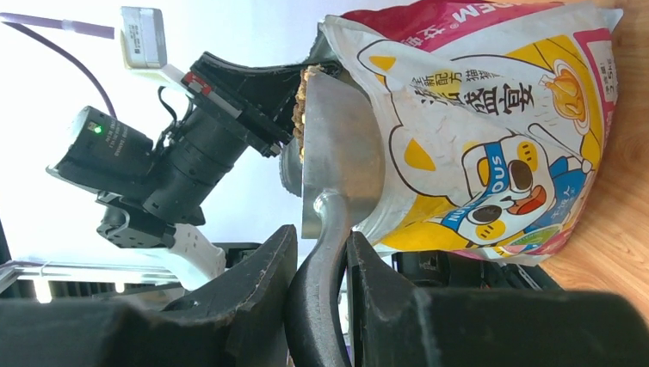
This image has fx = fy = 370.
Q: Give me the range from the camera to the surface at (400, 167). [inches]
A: 9.1 in
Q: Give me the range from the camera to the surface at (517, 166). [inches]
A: 10.4 in
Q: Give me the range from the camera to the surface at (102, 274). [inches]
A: 33.7 in
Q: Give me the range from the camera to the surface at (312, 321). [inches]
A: 3.9 in
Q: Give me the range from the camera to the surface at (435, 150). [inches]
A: 9.5 in
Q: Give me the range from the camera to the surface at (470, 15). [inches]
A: 13.1 in
